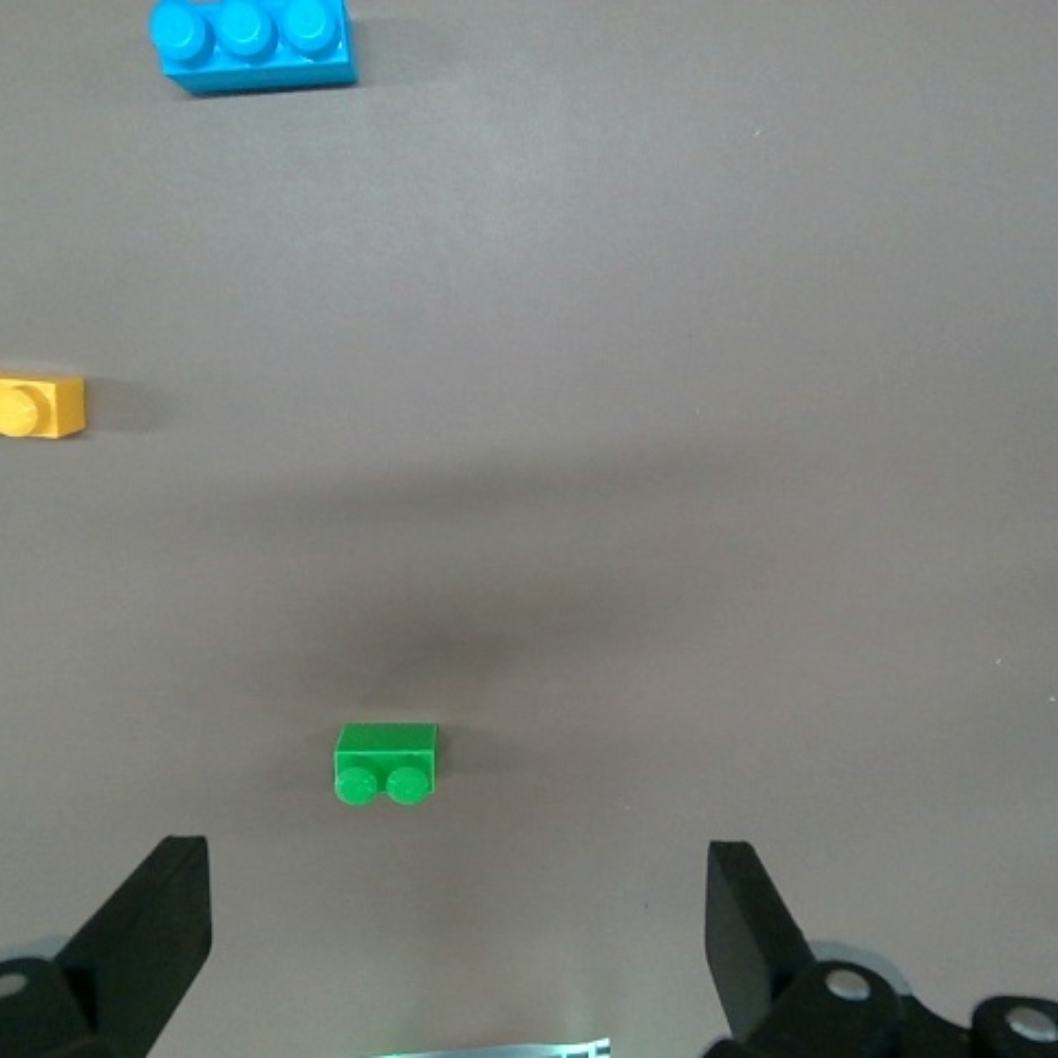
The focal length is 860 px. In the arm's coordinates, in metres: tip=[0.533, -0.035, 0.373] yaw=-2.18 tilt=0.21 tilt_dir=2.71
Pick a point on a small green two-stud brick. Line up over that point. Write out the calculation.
Small green two-stud brick: at (380, 759)
Where the gripper would land: (475, 458)
Error right in the image ≈ -0.066 m
Error up in the image ≈ -0.186 m
Image right, in the arm's axes = (cos(yaw), sin(yaw)) = (cos(-2.18), sin(-2.18)) = (-0.572, -0.820)
Image up, in the arm's axes = (-sin(yaw), cos(yaw)) = (0.820, -0.572)
Move = error right × image right + error up × image up = -0.066 × (-0.572, -0.820) + (-0.186) × (0.820, -0.572) = (-0.115, 0.161) m
Target = tip + move = (0.533, -0.035) + (-0.115, 0.161) = (0.418, 0.126) m
Distance to move = √((-0.115)² + 0.161²) = 0.198 m
Already lined up (within 0.02 m)? 0.198 ≥ 0.02, so no
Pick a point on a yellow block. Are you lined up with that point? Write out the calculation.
Yellow block: at (16, 406)
Where the gripper would land: (475, 458)
Error right in the image ≈ -0.245 m
Error up in the image ≈ 0.046 m
Image right, in the arm's axes = (cos(yaw), sin(yaw)) = (cos(-2.18), sin(-2.18)) = (-0.572, -0.820)
Image up, in the arm's axes = (-sin(yaw), cos(yaw)) = (0.820, -0.572)
Move = error right × image right + error up × image up = -0.245 × (-0.572, -0.820) + 0.046 × (0.820, -0.572) = (0.178, 0.175) m
Target = tip + move = (0.533, -0.035) + (0.178, 0.175) = (0.711, 0.140) m
Distance to move = √(0.178² + 0.175²) = 0.250 m
Lined up (within 0.02 m)? 0.250 ≥ 0.02, so no
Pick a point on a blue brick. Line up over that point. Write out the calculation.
Blue brick: at (232, 45)
Where the gripper would land: (475, 458)
Error right in the image ≈ -0.113 m
Error up in the image ≈ 0.220 m
Image right, in the arm's axes = (cos(yaw), sin(yaw)) = (cos(-2.18), sin(-2.18)) = (-0.572, -0.820)
Image up, in the arm's axes = (-sin(yaw), cos(yaw)) = (0.820, -0.572)
Move = error right × image right + error up × image up = -0.113 × (-0.572, -0.820) + 0.220 × (0.820, -0.572) = (0.245, -0.033) m
Target = tip + move = (0.533, -0.035) + (0.245, -0.033) = (0.778, -0.068) m
Distance to move = √(0.245² + (-0.033)²) = 0.247 m
Already lined up (within 0.02 m)? 0.247 ≥ 0.02, so no
